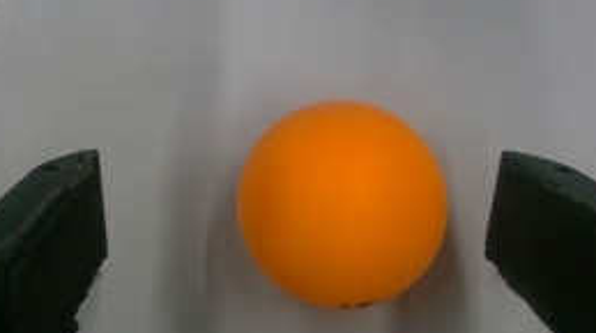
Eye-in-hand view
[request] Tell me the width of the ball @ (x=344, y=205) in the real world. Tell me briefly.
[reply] The span of the ball @ (x=344, y=205) from edge to edge is 3.9 centimetres.
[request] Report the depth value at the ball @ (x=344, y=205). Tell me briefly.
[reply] From the lens, the ball @ (x=344, y=205) is about 8.3 centimetres away.
